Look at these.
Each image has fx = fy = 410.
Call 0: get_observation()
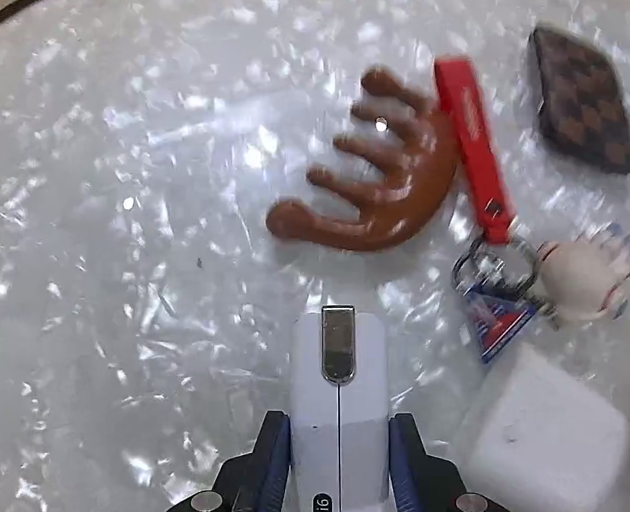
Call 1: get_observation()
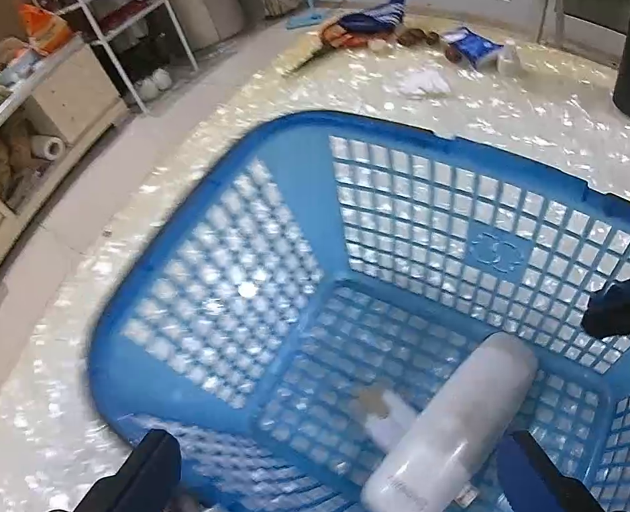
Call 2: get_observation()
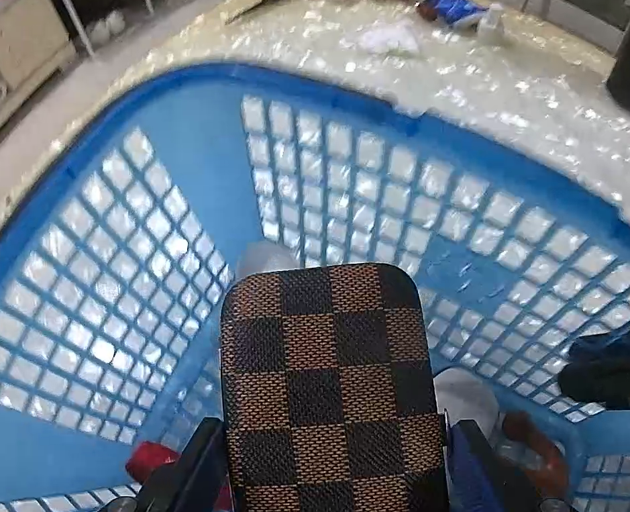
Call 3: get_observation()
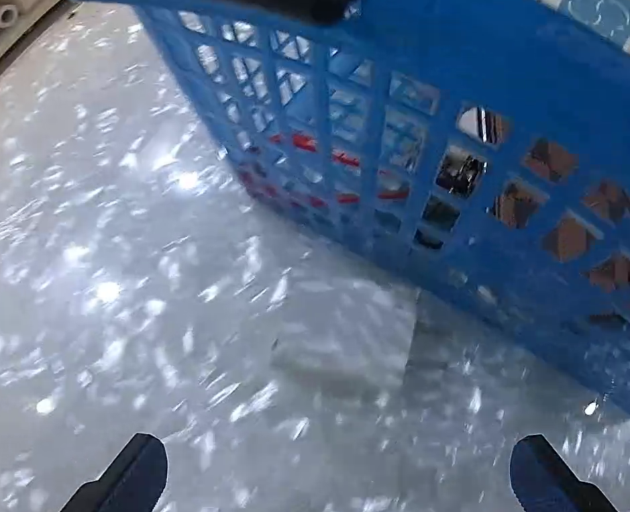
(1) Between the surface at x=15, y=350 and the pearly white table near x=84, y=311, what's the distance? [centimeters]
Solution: The distance of the surface at x=15, y=350 from the pearly white table near x=84, y=311 is about 5.2 cm.
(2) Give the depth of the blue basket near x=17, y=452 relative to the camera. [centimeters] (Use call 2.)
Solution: The range from the camera to the blue basket near x=17, y=452 is 11.4 cm.
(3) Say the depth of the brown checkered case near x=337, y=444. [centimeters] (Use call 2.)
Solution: Seen from the camera, the brown checkered case near x=337, y=444 lies at a depth of 10.3 cm.
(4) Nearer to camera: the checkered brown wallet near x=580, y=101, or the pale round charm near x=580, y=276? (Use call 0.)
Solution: Of the checkered brown wallet near x=580, y=101 and the pale round charm near x=580, y=276, the lower depth value goes to the pale round charm.
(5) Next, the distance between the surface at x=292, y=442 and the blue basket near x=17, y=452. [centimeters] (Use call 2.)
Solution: The surface at x=292, y=442 and the blue basket near x=17, y=452 are 11.2 cm apart.
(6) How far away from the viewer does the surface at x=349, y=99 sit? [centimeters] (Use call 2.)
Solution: Relative to the camera, the surface at x=349, y=99 sits at a depth of 11.6 cm.
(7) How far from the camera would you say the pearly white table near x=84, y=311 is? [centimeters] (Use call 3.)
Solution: The pearly white table near x=84, y=311 appears at a camera distance of 17.8 cm.
